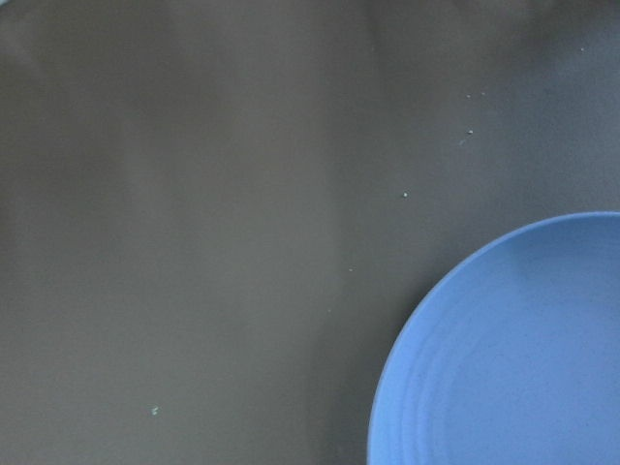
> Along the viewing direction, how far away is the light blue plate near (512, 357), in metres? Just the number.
0.243
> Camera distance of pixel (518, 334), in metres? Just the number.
0.243
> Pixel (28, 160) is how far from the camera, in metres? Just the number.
0.247
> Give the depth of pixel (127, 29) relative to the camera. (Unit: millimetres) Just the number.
250
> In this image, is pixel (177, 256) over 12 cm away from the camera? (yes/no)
yes
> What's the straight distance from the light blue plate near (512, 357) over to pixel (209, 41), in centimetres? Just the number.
24.0
